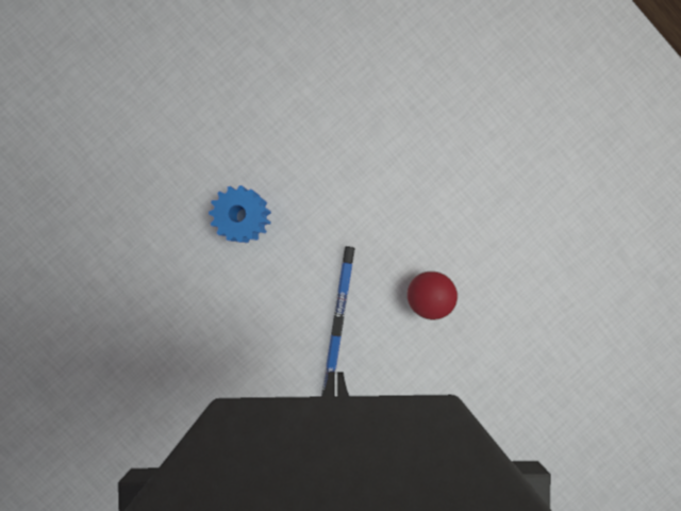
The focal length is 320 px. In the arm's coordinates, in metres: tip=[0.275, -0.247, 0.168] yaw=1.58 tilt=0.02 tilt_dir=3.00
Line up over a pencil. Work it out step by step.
Pencil: pixel (339, 312)
Spot straight below the gripper: (335, 328)
Error right in the picture ≈ 0.004 m
Error up in the picture ≈ 0.012 m
Picture right, in the arm's axes = (cos(yaw), sin(yaw)) = (cos(1.58), sin(1.58)) = (-0.009, 1.000)
Picture up, in the arm's axes = (-sin(yaw), cos(yaw)) = (-1.000, -0.009)
Move = error right · picture right + error up · picture up = 0.004 · (-0.009, 1.000) + 0.012 · (-1.000, -0.009) = (-0.012, 0.004) m
New position = tip + move = (0.275, -0.247) + (-0.012, 0.004) = (0.263, -0.243) m
Length of the move = √((-0.012)² + 0.004²) = 0.013 m
Lined up already (within 0.02 m)? 0.013 < 0.02, so yes
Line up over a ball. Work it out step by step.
Ball: pixel (432, 295)
Spot straight below the gripper: (335, 328)
Error right in the picture ≈ 0.066 m
Error up in the picture ≈ 0.028 m
Picture right, in the arm's axes = (cos(yaw), sin(yaw)) = (cos(1.58), sin(1.58)) = (-0.009, 1.000)
Picture up, in the arm's axes = (-sin(yaw), cos(yaw)) = (-1.000, -0.009)
Move = error right · picture right + error up · picture up = 0.066 · (-0.009, 1.000) + 0.028 · (-1.000, -0.009) = (-0.029, 0.066) m
New position = tip + move = (0.275, -0.247) + (-0.029, 0.066) = (0.246, -0.181) m
Length of the move = √((-0.029)² + 0.066²) = 0.072 m
Lined up already (within 0.02 m)? 0.072 ≥ 0.02, so no
